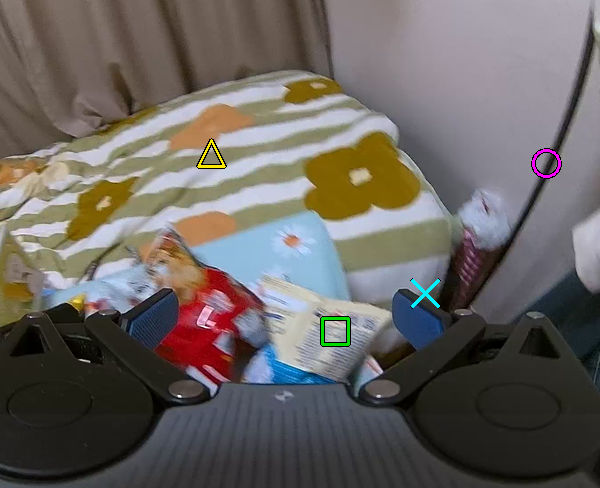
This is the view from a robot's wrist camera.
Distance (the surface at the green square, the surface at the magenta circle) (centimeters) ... 39.7
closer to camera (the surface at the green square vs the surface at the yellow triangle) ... surface at the green square
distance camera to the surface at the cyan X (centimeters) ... 64.6
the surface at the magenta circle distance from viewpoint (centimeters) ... 37.6
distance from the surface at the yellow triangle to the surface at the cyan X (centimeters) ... 65.4
